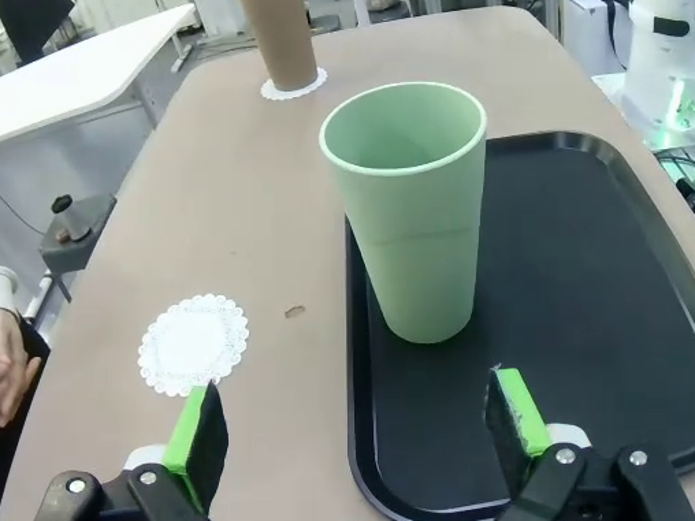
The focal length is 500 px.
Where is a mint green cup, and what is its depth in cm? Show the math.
Location: (404, 145)
Endpoints: (345, 209), (479, 214)
Apparent size = sqrt((479 - 345)^2 + (214 - 209)^2) = 134 px
True size ≈ 7.3 cm
Distance from the camera = focal length * true size / apparent size = 500 * 7.3 / 134 = 27.2 cm
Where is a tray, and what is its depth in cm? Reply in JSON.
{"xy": [593, 304], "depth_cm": 32.1}
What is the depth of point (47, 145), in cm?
314.0
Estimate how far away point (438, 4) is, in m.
1.955
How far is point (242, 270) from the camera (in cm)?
42.9
